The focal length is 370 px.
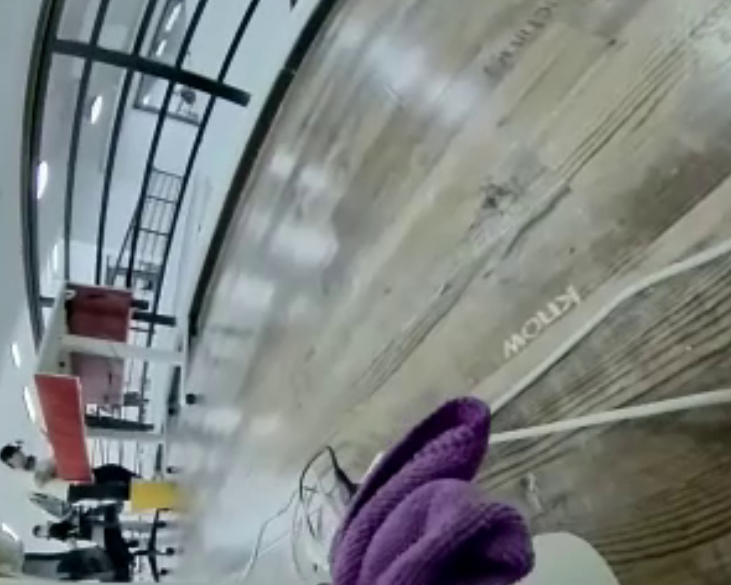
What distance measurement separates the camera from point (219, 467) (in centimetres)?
112.0

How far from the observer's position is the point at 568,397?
0.261 m

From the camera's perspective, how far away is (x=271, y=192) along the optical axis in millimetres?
1233

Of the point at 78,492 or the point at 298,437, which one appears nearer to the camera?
the point at 298,437

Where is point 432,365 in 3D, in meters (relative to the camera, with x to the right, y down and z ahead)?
(0.074, 0.079, 0.405)

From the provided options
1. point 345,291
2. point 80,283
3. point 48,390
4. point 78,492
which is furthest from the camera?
point 78,492

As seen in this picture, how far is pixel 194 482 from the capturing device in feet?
4.876

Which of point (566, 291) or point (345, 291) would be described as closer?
point (566, 291)

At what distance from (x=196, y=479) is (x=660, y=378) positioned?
5.700 feet

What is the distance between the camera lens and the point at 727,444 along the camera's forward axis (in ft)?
0.516

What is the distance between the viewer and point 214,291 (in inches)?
70.93

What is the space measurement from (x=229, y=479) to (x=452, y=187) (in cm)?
100.4

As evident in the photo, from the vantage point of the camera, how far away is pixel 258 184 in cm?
144.2

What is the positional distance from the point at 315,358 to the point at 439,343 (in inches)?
12.18

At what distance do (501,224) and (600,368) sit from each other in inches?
7.20

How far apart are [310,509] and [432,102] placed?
0.662 meters

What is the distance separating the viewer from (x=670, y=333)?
0.699 ft

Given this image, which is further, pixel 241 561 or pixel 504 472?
pixel 241 561

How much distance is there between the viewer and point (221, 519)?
3.296 ft

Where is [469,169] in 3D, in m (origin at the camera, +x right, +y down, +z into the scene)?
(0.120, -0.148, 0.445)

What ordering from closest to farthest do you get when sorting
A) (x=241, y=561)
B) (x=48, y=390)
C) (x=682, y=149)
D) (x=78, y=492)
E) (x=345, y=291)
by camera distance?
(x=682, y=149) → (x=345, y=291) → (x=241, y=561) → (x=48, y=390) → (x=78, y=492)

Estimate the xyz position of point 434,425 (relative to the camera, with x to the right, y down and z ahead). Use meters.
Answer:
(0.020, 0.037, 0.101)

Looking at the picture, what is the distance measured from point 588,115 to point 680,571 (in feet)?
1.244
